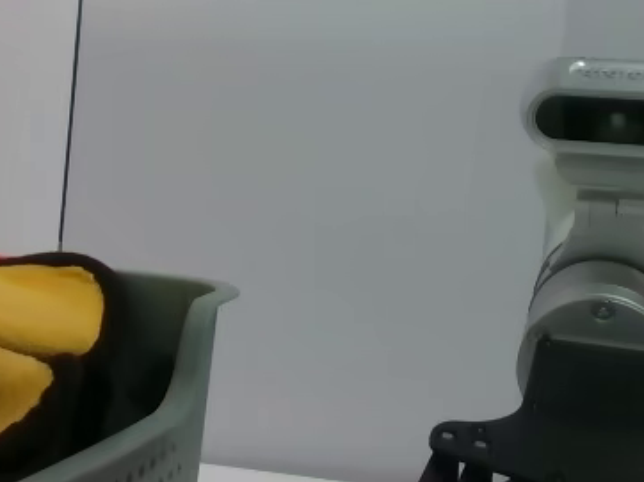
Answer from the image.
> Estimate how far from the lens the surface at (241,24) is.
836 millimetres
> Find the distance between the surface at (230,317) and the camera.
847 millimetres
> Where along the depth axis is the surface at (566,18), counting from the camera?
795 millimetres
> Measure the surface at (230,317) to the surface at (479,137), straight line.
237 millimetres
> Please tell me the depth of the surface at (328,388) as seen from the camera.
839 millimetres
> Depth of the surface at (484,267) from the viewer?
807 millimetres
